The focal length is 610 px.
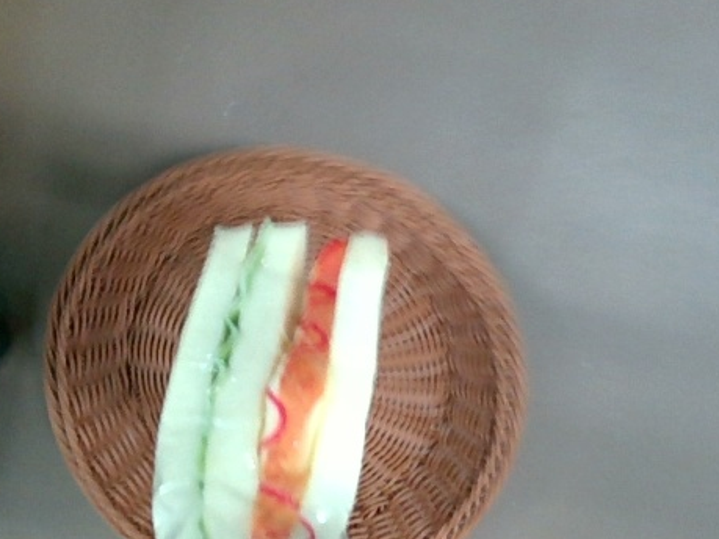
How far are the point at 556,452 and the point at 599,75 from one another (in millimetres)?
247

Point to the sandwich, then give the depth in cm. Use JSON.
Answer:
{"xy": [273, 430], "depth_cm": 11.4}

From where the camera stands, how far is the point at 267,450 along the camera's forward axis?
0.112 metres

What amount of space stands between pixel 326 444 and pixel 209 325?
0.121 ft

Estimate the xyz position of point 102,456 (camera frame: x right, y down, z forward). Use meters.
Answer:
(-0.168, 0.122, 0.381)

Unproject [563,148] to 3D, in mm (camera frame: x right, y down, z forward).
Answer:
(126, -74, 387)

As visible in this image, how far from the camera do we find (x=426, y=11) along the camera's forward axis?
37.7 cm

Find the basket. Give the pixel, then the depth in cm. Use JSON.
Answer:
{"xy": [437, 336], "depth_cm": 39.5}

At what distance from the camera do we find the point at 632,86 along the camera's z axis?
0.381 metres

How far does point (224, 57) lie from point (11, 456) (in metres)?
0.327

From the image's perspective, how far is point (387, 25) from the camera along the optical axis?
0.378 meters

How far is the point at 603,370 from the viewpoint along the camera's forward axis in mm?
411

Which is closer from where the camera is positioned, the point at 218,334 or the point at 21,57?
the point at 218,334

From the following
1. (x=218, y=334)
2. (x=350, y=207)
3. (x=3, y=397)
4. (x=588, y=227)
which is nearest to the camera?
(x=218, y=334)

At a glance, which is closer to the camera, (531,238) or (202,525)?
(202,525)

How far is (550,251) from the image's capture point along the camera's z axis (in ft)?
1.306

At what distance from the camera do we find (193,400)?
11.9cm

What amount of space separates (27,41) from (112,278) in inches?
6.34

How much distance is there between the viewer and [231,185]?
13.83 inches
